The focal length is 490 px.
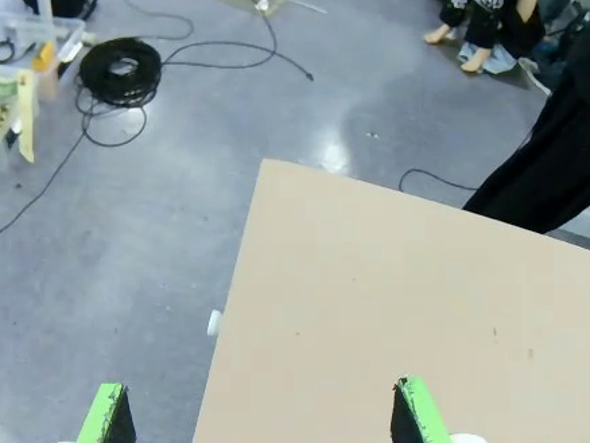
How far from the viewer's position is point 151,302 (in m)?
1.441

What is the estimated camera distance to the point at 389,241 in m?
0.599

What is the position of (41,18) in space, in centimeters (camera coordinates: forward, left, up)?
(191.5, 116.0, 97.0)

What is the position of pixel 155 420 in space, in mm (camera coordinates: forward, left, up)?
(1243, 392, -555)

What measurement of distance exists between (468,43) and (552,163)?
1.619 meters

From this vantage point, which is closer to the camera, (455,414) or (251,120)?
(455,414)

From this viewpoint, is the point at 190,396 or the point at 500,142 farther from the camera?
the point at 500,142

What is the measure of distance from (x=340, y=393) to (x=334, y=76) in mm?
1908

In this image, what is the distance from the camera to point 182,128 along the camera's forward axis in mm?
1848

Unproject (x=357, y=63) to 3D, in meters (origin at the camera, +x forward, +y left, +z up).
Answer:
(2.272, -0.304, 0.769)

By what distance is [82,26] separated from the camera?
198.8 centimetres

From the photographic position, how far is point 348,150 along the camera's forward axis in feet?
6.330

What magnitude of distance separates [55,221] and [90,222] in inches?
5.13

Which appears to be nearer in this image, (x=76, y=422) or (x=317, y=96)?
(x=76, y=422)

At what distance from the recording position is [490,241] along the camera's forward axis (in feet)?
2.074

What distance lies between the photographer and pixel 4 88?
4.909 ft

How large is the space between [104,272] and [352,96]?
1.301 m

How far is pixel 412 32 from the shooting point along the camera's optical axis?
255.4 centimetres

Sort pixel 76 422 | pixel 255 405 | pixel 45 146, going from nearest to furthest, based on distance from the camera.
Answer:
pixel 255 405 < pixel 76 422 < pixel 45 146

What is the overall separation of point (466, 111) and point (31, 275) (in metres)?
2.015

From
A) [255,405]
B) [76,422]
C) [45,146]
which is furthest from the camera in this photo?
[45,146]

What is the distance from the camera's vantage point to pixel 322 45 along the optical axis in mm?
2305

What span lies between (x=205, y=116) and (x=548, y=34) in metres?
2.511
